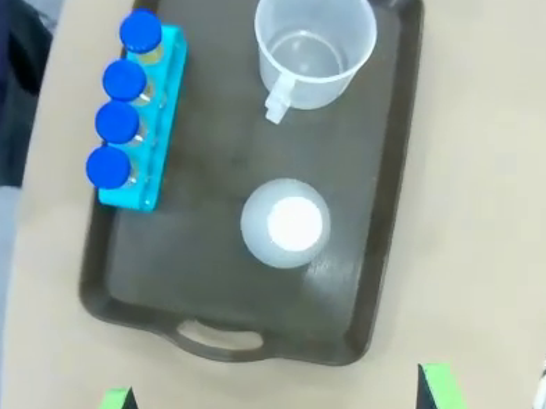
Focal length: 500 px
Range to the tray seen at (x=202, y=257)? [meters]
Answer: 0.487
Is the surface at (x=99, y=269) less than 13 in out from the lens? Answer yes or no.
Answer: No.
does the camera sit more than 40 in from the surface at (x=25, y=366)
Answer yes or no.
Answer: No.
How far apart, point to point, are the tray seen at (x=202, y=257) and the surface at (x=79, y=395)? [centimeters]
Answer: 20.3
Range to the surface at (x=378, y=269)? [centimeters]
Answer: 47.3
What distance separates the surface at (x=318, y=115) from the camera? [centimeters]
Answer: 49.3
